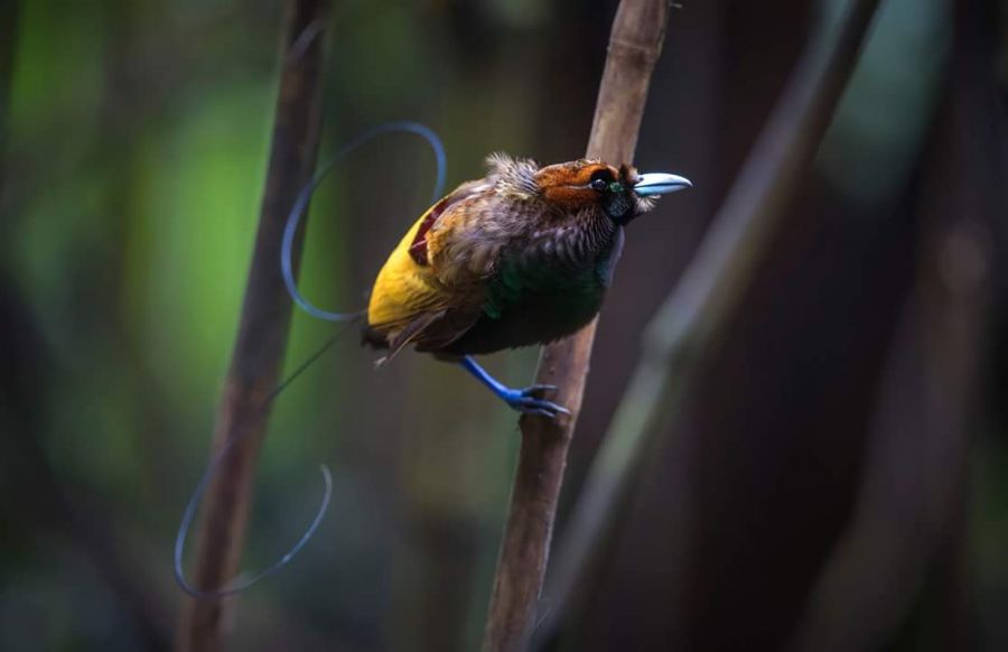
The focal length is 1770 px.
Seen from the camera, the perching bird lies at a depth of 74cm.
